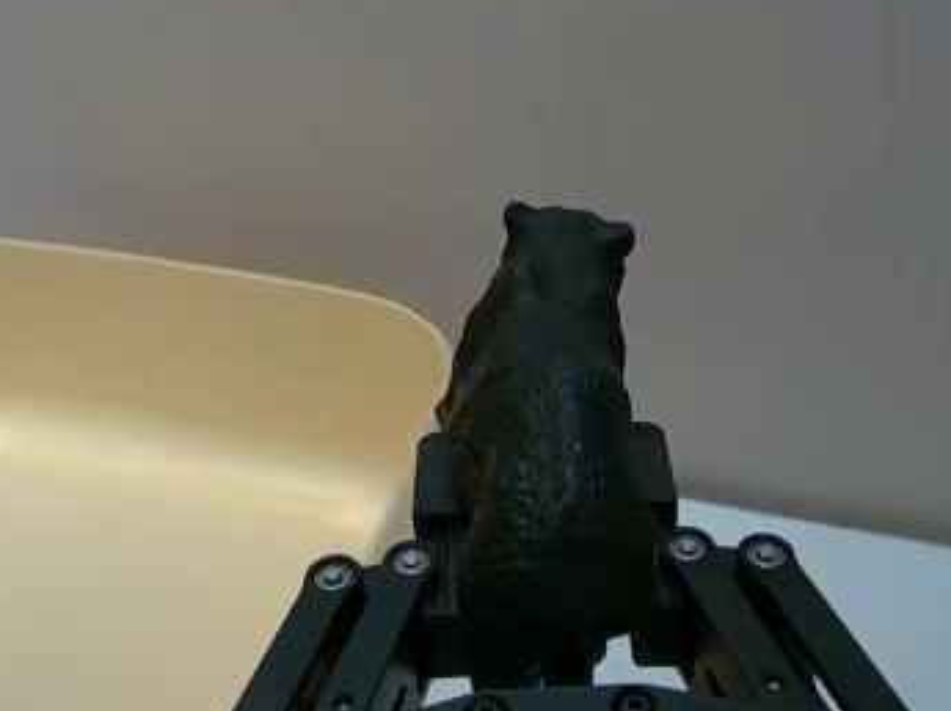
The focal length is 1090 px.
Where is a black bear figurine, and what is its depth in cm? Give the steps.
Location: (533, 411)
Opposite edges: (449, 449), (625, 437)
Span in the image = √((625 - 449)² + (449 - 437)²) = 176 px
Real span ≈ 2.5 cm
Distance = focal length × real span / span in the image = 1090 × 2.5 / 176 = 15.5 cm
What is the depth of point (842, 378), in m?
0.40
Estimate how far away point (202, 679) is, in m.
0.33
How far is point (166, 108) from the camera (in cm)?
40.9
